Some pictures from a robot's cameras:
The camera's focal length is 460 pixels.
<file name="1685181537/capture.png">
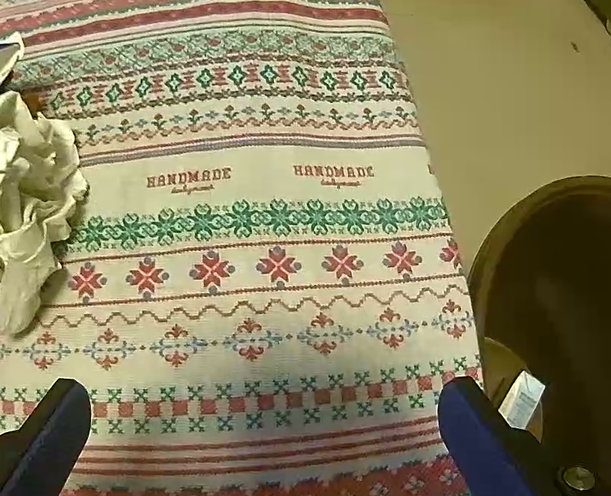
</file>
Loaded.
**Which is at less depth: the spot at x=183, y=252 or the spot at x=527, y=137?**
the spot at x=183, y=252

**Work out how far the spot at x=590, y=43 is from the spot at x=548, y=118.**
roughly 14.1 inches

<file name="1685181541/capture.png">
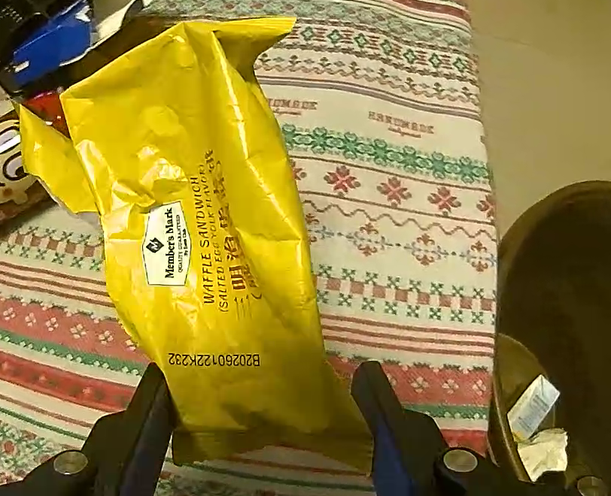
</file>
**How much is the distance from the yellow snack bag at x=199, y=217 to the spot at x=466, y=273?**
roughly 6.1 inches

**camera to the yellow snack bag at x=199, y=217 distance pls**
roughly 4.1 inches

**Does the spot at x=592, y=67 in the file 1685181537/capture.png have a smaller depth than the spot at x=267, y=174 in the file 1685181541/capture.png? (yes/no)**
no

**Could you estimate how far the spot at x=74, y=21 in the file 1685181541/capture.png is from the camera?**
roughly 7.9 inches

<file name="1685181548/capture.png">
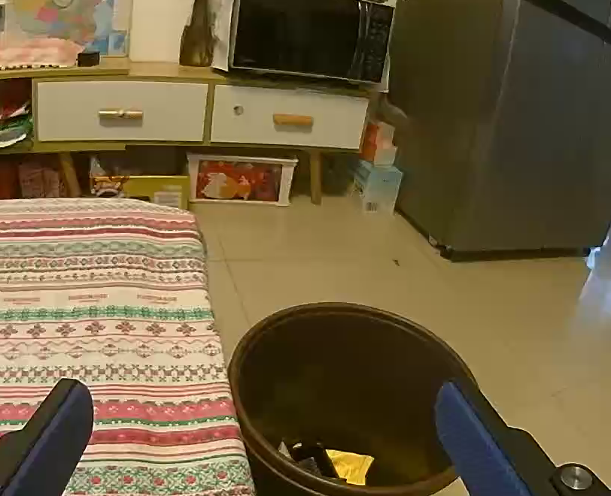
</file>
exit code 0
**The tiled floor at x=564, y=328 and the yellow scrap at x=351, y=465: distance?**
roughly 32.3 inches

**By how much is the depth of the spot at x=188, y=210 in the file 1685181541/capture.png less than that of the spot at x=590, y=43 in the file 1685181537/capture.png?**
28.2 inches

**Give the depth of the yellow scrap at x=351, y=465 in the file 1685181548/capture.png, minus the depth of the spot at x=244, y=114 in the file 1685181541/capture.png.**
18.8 inches

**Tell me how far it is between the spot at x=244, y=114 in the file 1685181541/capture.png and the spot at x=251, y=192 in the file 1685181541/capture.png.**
roughly 0.7 inches

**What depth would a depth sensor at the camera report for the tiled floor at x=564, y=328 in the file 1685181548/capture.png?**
roughly 43.0 inches

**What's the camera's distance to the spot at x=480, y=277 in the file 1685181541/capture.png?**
roughly 8.6 inches

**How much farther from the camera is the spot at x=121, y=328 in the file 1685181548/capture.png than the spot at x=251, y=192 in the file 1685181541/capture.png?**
11.2 inches

